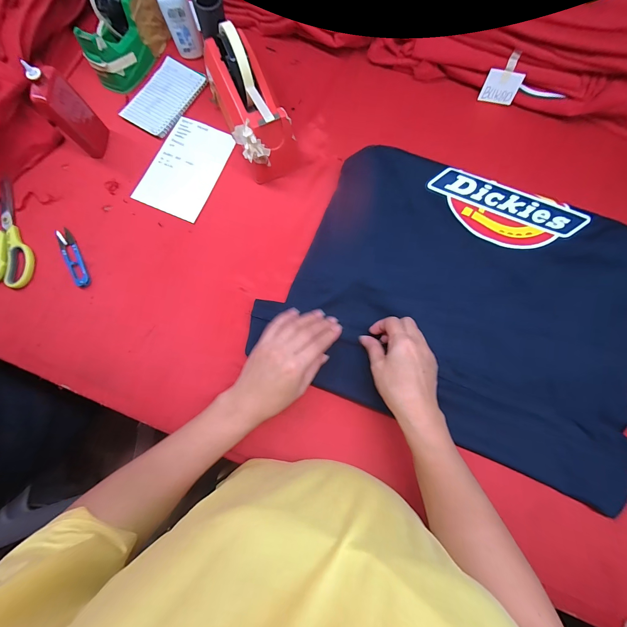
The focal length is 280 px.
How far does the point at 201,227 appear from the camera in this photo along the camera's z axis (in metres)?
0.429

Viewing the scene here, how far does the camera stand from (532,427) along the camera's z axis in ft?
1.205

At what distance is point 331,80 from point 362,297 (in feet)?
1.292

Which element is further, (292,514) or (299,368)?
(299,368)

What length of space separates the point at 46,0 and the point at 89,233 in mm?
407

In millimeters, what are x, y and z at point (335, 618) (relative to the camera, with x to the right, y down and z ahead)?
(12, 169, 154)

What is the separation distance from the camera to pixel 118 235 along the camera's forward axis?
1.368 ft

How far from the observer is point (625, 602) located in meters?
0.337

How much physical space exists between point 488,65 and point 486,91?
1.35 inches

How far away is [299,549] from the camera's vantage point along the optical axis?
18.4 centimetres

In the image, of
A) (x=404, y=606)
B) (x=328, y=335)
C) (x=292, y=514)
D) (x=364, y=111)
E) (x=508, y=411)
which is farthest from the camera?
(x=364, y=111)

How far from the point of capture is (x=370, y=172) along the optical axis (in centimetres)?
41.9

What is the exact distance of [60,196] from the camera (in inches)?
17.29

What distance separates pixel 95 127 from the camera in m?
0.426

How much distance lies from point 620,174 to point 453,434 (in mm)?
515

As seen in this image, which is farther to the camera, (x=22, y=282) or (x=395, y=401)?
(x=22, y=282)

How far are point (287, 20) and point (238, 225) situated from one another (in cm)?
38.6

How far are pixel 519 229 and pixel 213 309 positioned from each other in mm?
476

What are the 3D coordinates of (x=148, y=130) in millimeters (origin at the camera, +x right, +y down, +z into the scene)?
(-264, -294, 446)

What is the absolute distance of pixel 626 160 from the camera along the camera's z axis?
1.521ft

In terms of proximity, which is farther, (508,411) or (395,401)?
(508,411)

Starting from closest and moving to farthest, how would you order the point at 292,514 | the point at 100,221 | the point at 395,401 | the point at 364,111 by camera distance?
the point at 292,514 → the point at 395,401 → the point at 100,221 → the point at 364,111

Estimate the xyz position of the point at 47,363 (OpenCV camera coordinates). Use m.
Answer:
(-0.370, 0.070, 0.386)
